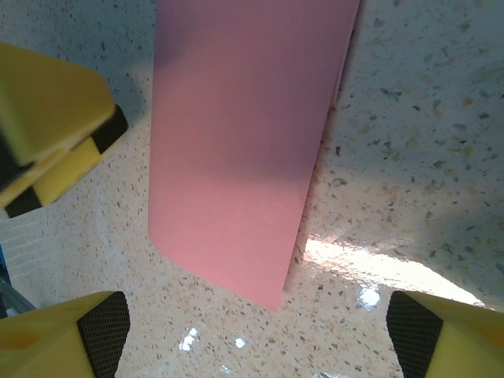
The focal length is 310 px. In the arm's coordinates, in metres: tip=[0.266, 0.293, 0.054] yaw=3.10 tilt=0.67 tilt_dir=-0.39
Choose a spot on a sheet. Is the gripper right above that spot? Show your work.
Sheet: pixel (236, 142)
Spot straight below the gripper: (324, 252)
Gap right in the image ≈ -0.045 m
Gap up in the image ≈ 0.044 m
Image right, in the arm's axes = (cos(yaw), sin(yaw)) = (cos(3.10), sin(3.10)) = (-0.999, 0.042)
Image up, in the arm's axes = (-sin(yaw), cos(yaw)) = (-0.042, -0.999)
Move = gap right × image right + gap up × image up = -0.045 × (-0.999, 0.042) + 0.044 × (-0.042, -0.999) = (0.043, -0.046) m
Goal = tip + move = (0.266, 0.293) + (0.043, -0.046) = (0.309, 0.247) m
Distance to move = √(0.043² + (-0.046)²) = 0.063 m
Lined up (within 0.02 m)? 0.063 ≥ 0.02, so no
